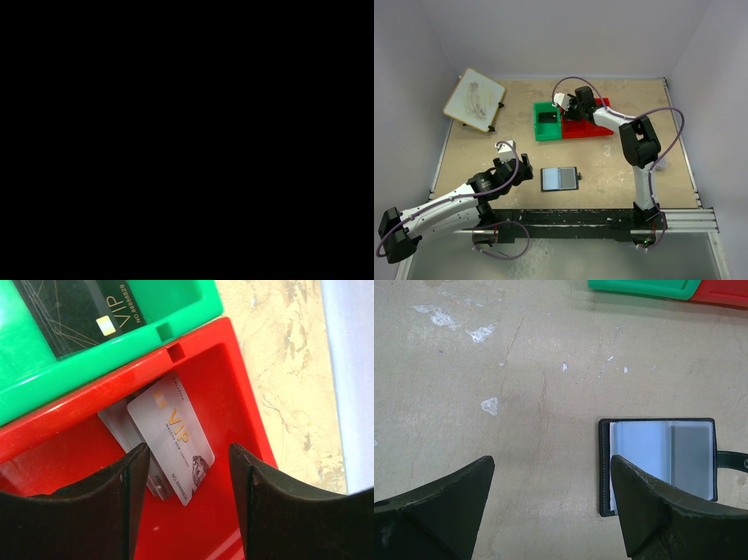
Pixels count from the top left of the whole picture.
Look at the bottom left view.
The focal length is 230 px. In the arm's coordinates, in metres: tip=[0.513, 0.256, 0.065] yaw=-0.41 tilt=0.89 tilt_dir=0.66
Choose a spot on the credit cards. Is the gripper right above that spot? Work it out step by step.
Credit cards: pixel (168, 432)
Going straight down, the gripper lands at: (176, 441)
Gap right in the image ≈ -0.006 m
Gap up in the image ≈ 0.007 m
Image right, in the arm's axes = (cos(yaw), sin(yaw)) = (cos(-0.41), sin(-0.41)) = (0.917, -0.399)
Image up, in the arm's axes = (-sin(yaw), cos(yaw)) = (0.399, 0.917)
Move = gap right · image right + gap up · image up = -0.006 · (0.917, -0.399) + 0.007 · (0.399, 0.917) = (-0.003, 0.009) m
Target = tip + move = (0.513, 0.256) + (-0.003, 0.009) = (0.510, 0.265) m
Length of the move = √((-0.003)² + 0.009²) = 0.009 m
Lined up (within 0.02 m)? 0.009 < 0.02, so yes
